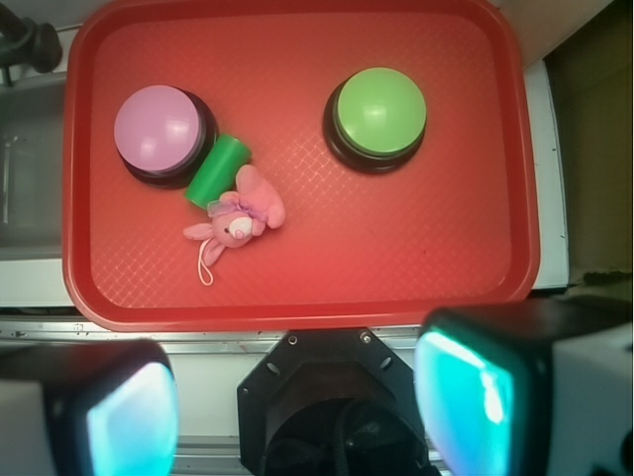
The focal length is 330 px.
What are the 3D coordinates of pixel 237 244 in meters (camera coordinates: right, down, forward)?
(-0.051, 0.001, 0.262)

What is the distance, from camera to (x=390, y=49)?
293 mm

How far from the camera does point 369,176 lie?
0.29m

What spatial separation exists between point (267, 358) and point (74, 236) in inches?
7.52

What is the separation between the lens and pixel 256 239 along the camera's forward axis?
28.1 centimetres

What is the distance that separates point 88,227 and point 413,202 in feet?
0.94

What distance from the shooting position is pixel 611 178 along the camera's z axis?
0.25 meters

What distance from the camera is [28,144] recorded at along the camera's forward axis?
0.935 ft

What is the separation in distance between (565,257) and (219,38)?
38.1 cm

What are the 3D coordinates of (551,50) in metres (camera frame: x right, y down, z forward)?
(0.218, -0.168, 0.258)

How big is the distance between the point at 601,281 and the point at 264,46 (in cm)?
36.7

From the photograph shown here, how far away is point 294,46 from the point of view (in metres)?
0.29

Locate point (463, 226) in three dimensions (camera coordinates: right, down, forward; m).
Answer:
(0.145, -0.014, 0.288)

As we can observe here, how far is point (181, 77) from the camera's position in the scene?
284 millimetres

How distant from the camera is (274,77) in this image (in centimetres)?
28.7

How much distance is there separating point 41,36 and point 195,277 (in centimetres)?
26.4

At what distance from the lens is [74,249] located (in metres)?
0.27

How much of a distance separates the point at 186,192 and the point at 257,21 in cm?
17.4
